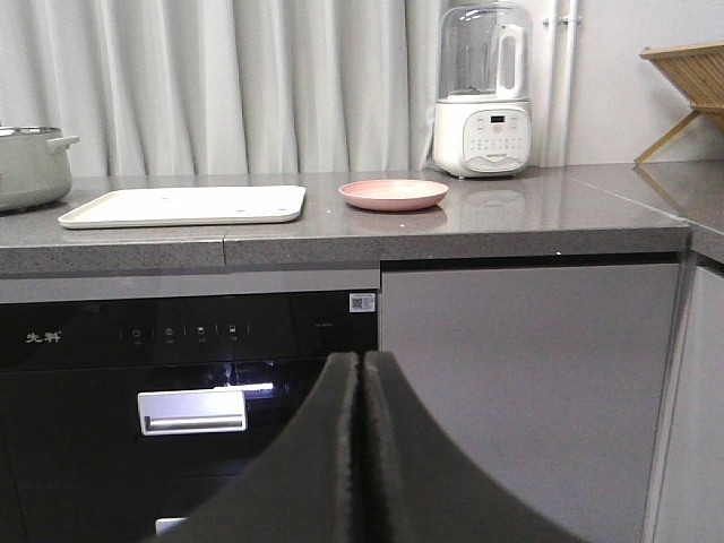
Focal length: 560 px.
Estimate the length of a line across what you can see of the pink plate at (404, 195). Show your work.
True size ≈ 17.6 cm
Edge pixels: (342, 195), (445, 195)
Size in pixels = 445 - 342 = 103 px
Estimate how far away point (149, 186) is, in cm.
124.7
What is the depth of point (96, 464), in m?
0.906
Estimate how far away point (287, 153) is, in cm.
139.2
